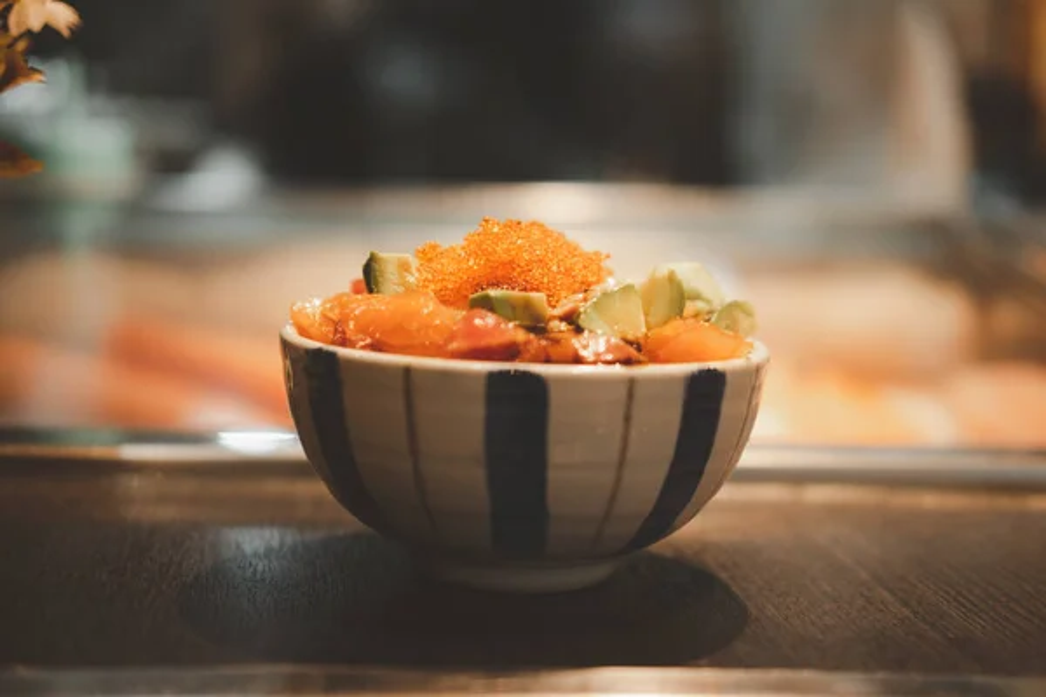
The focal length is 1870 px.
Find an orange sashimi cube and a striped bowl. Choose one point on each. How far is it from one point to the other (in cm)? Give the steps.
Orange sashimi cube: pixel (401, 323), depth ≈ 52.0 cm
Striped bowl: pixel (518, 455), depth ≈ 51.2 cm
Gap across the image ≈ 4.9 cm
Depth gap = 52.0 − 51.2 = 0.8 cm
Total distance = √(gap across the image² + depth gap²) = √(4.9² + 0.8²) = 5.0 cm
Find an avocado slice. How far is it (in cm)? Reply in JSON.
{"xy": [515, 305], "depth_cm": 52.8}
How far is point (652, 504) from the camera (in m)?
0.526
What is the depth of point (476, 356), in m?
0.512
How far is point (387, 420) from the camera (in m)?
0.515
